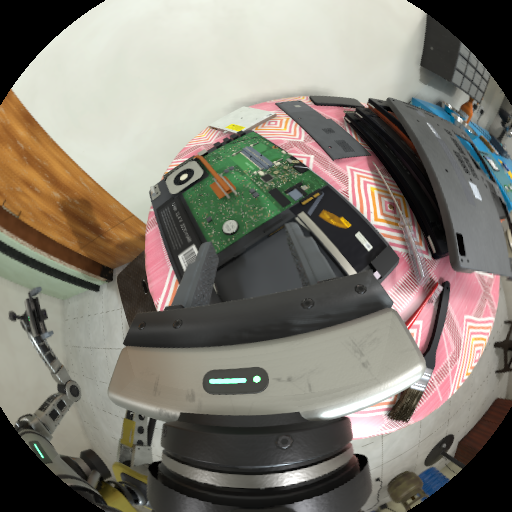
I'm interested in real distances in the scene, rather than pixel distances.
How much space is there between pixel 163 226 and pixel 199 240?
77 millimetres

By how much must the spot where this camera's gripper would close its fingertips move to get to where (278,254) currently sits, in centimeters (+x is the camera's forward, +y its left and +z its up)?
(5.8, -3.2, -1.0)

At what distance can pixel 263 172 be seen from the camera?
0.260 m

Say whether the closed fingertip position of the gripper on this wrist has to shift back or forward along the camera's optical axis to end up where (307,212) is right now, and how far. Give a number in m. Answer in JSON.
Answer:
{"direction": "forward", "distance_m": 0.072}

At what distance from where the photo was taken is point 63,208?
0.506m

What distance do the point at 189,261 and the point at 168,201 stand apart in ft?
0.418

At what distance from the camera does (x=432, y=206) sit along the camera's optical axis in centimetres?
17.2

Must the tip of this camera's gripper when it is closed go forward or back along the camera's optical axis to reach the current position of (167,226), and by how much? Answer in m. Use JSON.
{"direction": "forward", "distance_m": 0.095}

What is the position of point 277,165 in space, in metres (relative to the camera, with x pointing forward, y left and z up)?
(0.261, -0.035, 0.145)

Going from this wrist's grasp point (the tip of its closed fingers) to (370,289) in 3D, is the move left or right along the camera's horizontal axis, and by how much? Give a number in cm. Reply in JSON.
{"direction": "right", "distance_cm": 4.7}

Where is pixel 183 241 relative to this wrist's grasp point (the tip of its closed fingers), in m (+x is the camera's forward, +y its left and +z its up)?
(0.078, 0.094, 0.008)

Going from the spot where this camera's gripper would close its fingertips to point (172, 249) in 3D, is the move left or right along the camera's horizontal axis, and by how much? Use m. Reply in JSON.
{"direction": "left", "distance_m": 0.111}

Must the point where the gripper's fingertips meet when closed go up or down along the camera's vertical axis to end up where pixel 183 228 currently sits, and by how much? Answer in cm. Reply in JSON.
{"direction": "up", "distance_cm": 2.7}

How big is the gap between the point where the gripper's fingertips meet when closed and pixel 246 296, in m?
0.074

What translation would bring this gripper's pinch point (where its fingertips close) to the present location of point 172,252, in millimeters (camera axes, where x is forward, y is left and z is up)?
(76, 110, -7)

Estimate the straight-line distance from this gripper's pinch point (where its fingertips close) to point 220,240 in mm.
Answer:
86

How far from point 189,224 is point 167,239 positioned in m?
0.040

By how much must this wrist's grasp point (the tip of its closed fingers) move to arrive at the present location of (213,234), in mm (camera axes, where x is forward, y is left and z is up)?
(81, 51, 17)

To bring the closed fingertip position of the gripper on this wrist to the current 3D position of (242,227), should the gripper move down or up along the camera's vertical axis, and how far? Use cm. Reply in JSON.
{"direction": "up", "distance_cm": 2.5}

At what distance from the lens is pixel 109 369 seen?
879 millimetres
